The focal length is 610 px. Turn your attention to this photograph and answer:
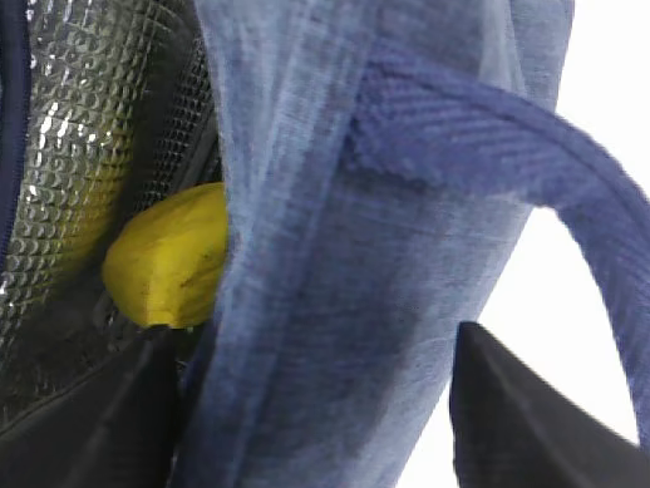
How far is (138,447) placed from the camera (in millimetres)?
97

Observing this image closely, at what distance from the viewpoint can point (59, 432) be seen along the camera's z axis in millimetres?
82

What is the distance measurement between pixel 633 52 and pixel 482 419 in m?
0.182

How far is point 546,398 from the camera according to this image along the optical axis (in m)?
0.091

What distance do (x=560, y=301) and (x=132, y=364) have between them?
19.0 cm

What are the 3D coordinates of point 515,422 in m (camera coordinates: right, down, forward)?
(0.027, 0.026, 0.090)

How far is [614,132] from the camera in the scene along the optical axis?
0.232 m

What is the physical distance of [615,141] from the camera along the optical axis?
23.2 cm

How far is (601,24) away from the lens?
0.759 feet

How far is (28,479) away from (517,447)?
64 mm

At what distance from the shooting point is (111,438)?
0.086m

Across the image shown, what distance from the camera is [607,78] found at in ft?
0.761

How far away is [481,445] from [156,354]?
0.057 metres

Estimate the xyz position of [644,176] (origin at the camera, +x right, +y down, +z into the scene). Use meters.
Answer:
(0.117, -0.025, 0.229)

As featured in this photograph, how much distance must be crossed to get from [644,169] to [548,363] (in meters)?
0.082

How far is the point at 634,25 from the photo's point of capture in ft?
0.746

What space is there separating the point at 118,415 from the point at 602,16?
0.731 feet

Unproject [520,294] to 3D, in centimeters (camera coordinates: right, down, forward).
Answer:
(7.9, 2.0, 25.1)
